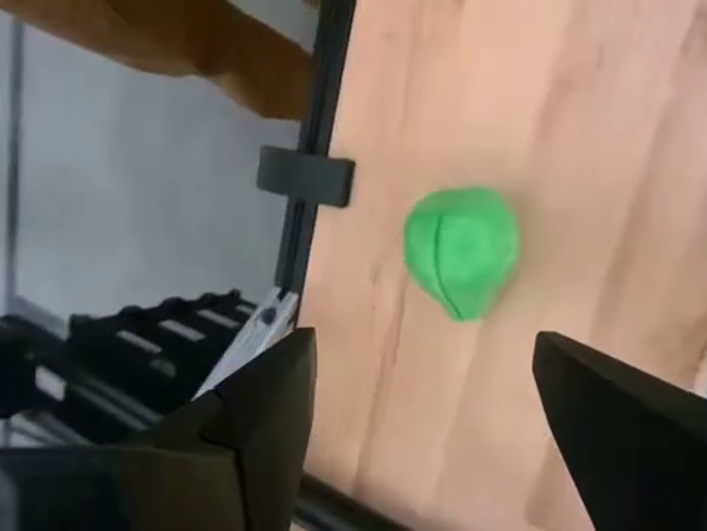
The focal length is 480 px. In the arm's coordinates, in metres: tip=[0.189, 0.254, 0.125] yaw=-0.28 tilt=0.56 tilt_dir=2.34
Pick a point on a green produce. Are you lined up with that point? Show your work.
Green produce: pixel (461, 251)
Spot straight below the gripper: (527, 288)
Offset right in the image ~ -0.017 m
Offset up in the image ~ 0.018 m
Image right, in the arm's axes = (cos(yaw), sin(yaw)) = (cos(-0.28), sin(-0.28)) = (0.961, -0.276)
Image up, in the arm's axes = (-sin(yaw), cos(yaw)) = (0.276, 0.961)
Move = offset right * image right + offset up * image up = -0.017 * (0.961, -0.276) + 0.018 * (0.276, 0.961) = (-0.011, 0.022) m
Goal = tip + move = (0.189, 0.254) + (-0.011, 0.022) = (0.178, 0.276) m
Length of the move = sqrt((-0.011)**2 + 0.022**2) = 0.025 m
Lined up (within 0.02 m)? 0.025 >= 0.02, so no
